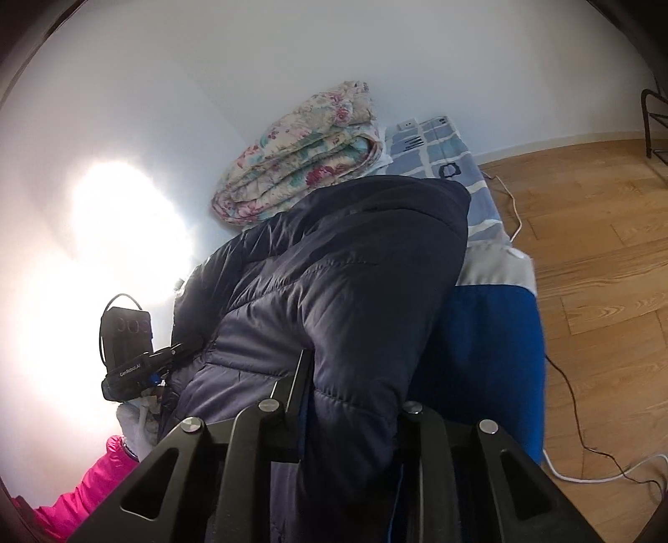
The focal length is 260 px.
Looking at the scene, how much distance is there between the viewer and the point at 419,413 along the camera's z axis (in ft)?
0.24

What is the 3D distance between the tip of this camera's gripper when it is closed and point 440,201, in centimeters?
10.5

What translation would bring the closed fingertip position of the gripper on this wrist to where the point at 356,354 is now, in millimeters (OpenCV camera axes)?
(6, -14, -45)

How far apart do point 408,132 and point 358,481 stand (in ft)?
3.52

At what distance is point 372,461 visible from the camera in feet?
0.21

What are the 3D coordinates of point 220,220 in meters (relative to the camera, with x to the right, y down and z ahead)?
(-0.496, -0.291, 1.008)

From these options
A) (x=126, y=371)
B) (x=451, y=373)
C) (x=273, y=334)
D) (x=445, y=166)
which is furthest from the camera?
(x=445, y=166)

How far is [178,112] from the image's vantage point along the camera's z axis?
837 mm

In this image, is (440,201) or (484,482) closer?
(484,482)

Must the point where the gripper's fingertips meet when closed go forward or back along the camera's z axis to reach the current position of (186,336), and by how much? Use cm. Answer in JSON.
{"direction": "forward", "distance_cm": 9.9}

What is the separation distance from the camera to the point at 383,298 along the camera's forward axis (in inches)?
3.79

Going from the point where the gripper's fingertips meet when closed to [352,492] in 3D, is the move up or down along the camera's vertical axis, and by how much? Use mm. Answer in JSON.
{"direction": "down", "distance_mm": 26}

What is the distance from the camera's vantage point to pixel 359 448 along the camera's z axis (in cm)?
6.5

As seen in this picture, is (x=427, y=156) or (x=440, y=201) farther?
(x=427, y=156)

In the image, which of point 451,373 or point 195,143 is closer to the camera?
point 451,373

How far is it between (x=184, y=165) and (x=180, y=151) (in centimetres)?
7.7

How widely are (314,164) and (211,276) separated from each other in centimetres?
66.4

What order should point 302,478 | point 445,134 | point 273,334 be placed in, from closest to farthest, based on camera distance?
1. point 302,478
2. point 273,334
3. point 445,134

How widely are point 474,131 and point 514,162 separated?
22.1 centimetres

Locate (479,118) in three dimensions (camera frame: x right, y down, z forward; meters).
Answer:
(0.624, -0.727, 0.790)

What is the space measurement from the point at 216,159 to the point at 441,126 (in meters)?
0.99

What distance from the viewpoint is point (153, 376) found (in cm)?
21.9

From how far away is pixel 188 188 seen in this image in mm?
892

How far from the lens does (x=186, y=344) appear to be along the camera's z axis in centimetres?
22.2

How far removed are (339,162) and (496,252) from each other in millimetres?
704

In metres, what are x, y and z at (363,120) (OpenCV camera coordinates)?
(0.083, -0.481, 0.622)

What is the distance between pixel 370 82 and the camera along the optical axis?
806 millimetres
